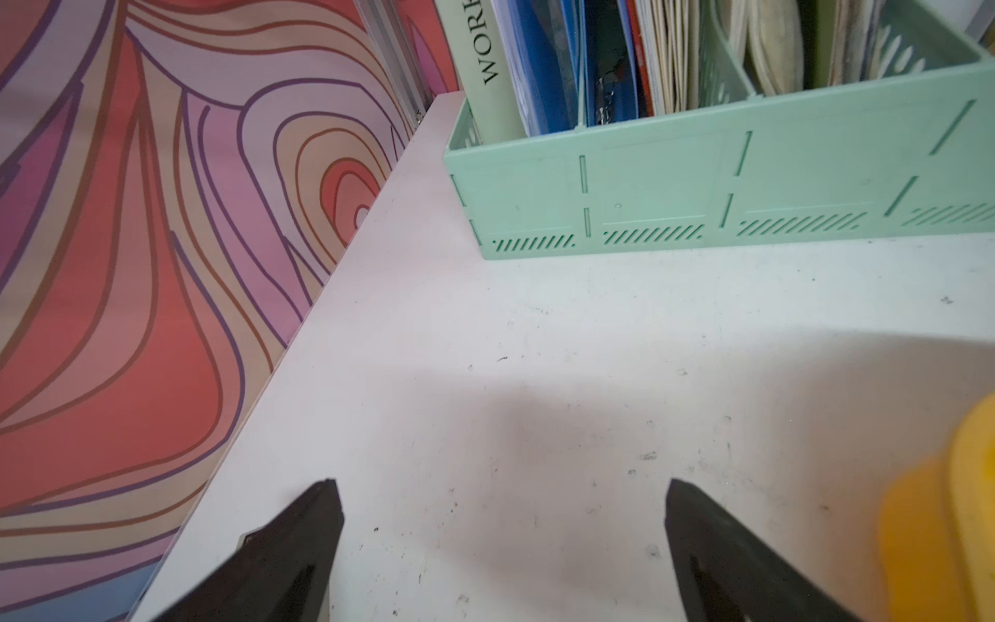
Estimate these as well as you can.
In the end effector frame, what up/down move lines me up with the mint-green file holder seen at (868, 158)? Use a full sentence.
In the tool frame, the up-or-down offset from the tool line to the mint-green file holder is 7.2 cm up.
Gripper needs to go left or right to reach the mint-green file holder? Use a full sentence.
In the photo, the mint-green file holder is found to the right of the gripper.
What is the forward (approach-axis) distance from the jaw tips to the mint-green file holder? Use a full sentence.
Looking down the gripper's axis, the fingertips are behind the mint-green file holder by 11.7 cm.
